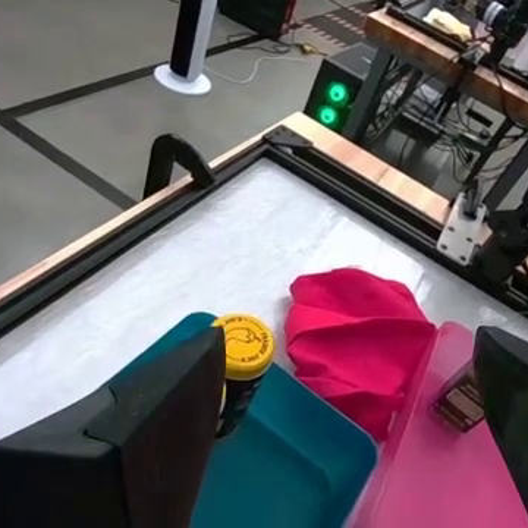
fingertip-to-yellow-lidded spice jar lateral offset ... left 2.2 inches
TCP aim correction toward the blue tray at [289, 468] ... left 1.1 inches, then down 9.3 inches
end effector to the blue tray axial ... 8.5 inches
